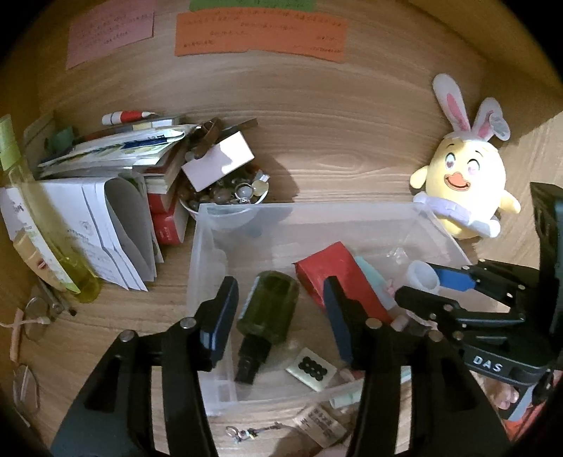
At which pixel can you see a dark green bottle, and how far away, in mm? It may not be in the frame, in which case answer n/a. Answer: x=269, y=313, 156 millimetres
Where in the image do you see a small white box, and how far from the camera (in mm)? It may not be in the frame, in which case answer n/a. Answer: x=218, y=162, 211 millimetres
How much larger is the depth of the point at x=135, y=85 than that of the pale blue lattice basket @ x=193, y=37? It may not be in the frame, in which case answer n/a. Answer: n/a
